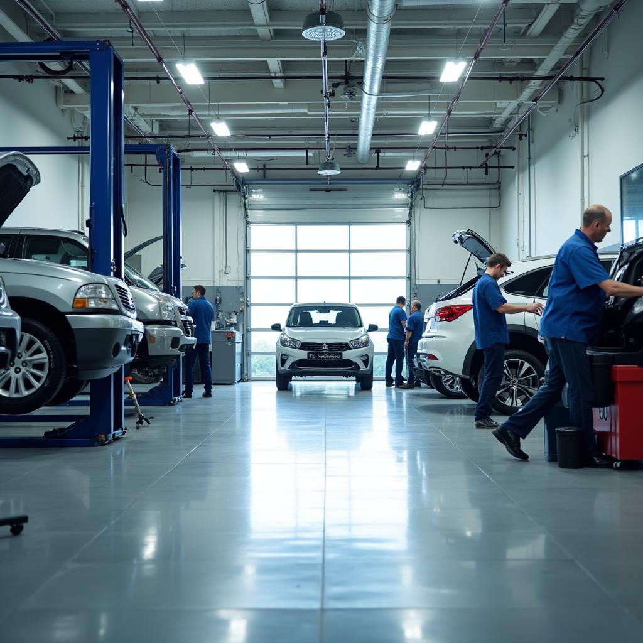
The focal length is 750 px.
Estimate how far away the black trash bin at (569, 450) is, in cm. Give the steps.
Edge pixels: (568, 426), (570, 469)
Actual size ≈ 29.1 cm
Apparent size = √((570 - 568)² + (469 - 426)²) = 43 px
Distance = focal length × actual size / apparent size = 750 × 29.1 / 43 = 507.6 cm
